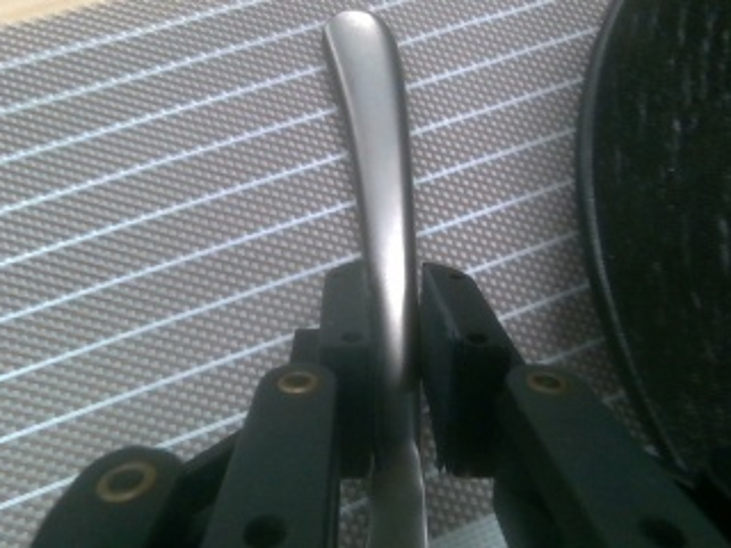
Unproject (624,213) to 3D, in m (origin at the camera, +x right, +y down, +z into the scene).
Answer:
(0.053, -0.012, 0.102)

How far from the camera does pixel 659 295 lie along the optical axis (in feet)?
0.331

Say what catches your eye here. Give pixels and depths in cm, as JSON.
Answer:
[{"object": "grey metal utensil", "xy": [382, 195], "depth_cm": 10.5}, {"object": "striped placemat", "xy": [113, 229], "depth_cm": 11.3}, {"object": "dark round plate", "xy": [720, 206], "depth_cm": 11.3}]

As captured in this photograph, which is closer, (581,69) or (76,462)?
(76,462)

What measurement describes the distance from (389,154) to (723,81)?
82 millimetres

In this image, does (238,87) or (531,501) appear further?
(238,87)

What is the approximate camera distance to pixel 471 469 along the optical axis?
0.262 feet

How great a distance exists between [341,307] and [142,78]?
0.278 ft

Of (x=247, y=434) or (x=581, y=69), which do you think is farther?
(x=581, y=69)

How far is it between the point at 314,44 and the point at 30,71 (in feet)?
0.234

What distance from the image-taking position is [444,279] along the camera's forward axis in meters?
0.091

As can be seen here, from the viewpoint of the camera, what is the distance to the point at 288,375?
72 millimetres

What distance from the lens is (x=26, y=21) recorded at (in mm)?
123

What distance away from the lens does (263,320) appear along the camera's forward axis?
11.2 cm

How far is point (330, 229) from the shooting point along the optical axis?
117mm

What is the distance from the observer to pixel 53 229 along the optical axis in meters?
0.112

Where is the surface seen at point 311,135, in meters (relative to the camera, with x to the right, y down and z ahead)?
(-0.013, -0.034, 0.123)

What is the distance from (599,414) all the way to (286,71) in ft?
0.348
